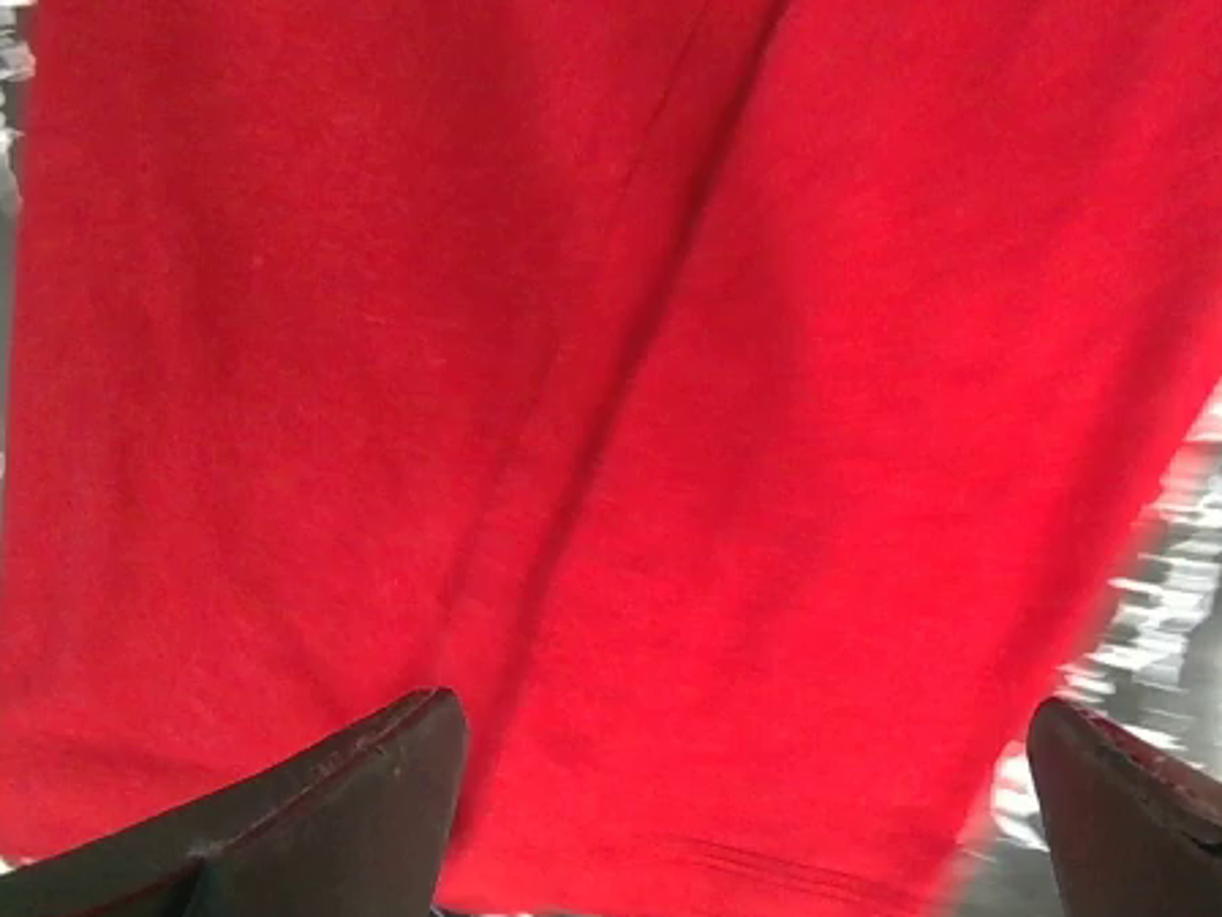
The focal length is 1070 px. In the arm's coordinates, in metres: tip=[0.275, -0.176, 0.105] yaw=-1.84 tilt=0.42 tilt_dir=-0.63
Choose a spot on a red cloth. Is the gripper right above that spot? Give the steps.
Red cloth: at (662, 338)
Where the gripper would land: (684, 472)
Gap right in the picture: about -0.004 m
Gap up in the picture: about 0.030 m
Picture right, in the arm's axes = (cos(yaw), sin(yaw)) = (cos(-1.84), sin(-1.84)) = (-0.266, -0.964)
Picture up, in the arm's axes = (-sin(yaw), cos(yaw)) = (0.964, -0.266)
Move = gap right * picture right + gap up * picture up = -0.004 * (-0.266, -0.964) + 0.030 * (0.964, -0.266) = (0.030, -0.004) m
Goal = tip + move = (0.275, -0.176) + (0.030, -0.004) = (0.305, -0.180) m
Length of the move = sqrt(0.030^2 + (-0.004)^2) = 0.030 m
Lined up (within 0.02 m)? 0.030 >= 0.02, so no
